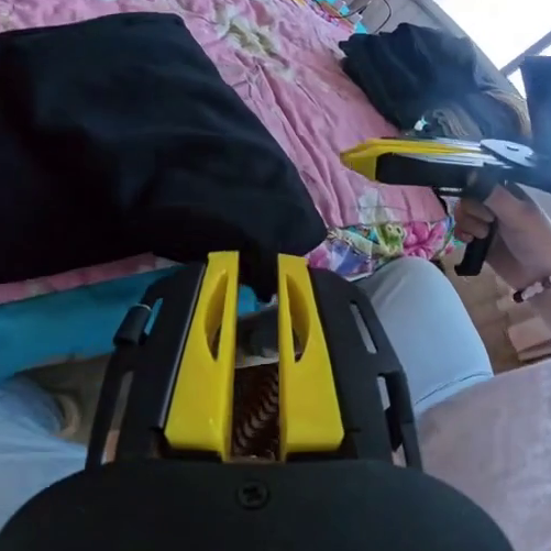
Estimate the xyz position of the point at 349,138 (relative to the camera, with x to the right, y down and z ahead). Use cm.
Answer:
(15.2, -27.6, 58.0)

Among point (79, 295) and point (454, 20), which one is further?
point (454, 20)

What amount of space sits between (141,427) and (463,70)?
1057 millimetres

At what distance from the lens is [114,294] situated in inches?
10.41

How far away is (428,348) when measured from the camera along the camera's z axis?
37.4cm

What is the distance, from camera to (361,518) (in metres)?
0.045

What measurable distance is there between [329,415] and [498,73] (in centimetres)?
245.6

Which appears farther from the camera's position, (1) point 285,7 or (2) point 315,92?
(1) point 285,7

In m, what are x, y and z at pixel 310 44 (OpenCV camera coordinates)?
(0.103, -0.632, 0.706)

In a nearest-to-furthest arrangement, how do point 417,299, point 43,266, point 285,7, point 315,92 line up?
point 43,266 < point 417,299 < point 315,92 < point 285,7

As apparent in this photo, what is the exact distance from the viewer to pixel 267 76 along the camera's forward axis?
1.652 feet

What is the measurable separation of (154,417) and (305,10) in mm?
1292

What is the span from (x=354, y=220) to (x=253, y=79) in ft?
0.992

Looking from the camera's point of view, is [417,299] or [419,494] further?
[417,299]

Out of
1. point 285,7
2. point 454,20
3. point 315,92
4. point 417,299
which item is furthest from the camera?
point 454,20

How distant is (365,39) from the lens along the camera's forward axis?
69.8 centimetres

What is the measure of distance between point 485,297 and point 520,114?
4.538 feet

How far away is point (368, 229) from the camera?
1.725 ft

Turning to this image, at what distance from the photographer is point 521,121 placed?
59.7 cm

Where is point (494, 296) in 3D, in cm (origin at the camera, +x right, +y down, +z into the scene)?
(134.2, 14.8, 163.7)

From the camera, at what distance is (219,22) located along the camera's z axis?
0.509 metres

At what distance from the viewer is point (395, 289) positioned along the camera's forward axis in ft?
1.633

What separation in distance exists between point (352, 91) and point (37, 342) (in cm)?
85.5
